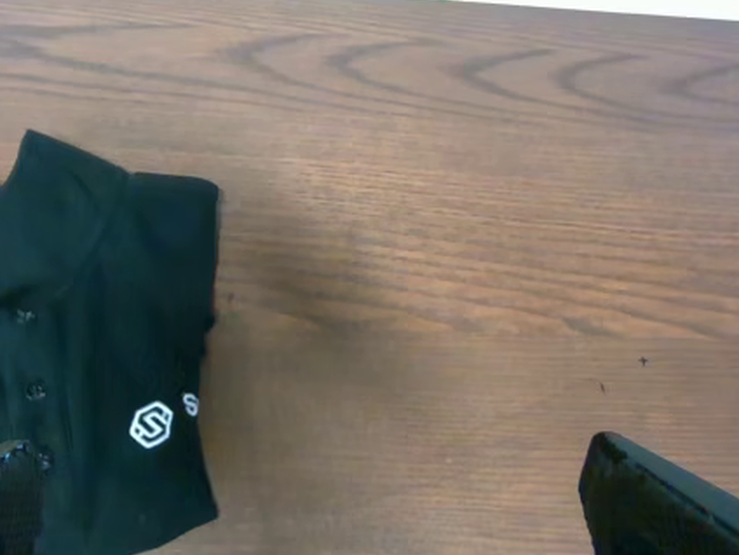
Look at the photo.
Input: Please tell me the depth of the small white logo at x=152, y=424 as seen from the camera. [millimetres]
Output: Roughly 285 millimetres from the viewpoint.
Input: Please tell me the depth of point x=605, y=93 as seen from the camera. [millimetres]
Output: Roughly 528 millimetres from the viewpoint.
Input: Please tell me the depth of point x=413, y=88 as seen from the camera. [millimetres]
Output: Roughly 492 millimetres from the viewpoint.
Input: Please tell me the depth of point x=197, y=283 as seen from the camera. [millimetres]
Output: Roughly 335 millimetres from the viewpoint.
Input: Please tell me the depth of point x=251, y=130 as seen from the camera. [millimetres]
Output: Roughly 440 millimetres from the viewpoint.
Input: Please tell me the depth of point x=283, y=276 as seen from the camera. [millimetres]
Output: Roughly 383 millimetres from the viewpoint.
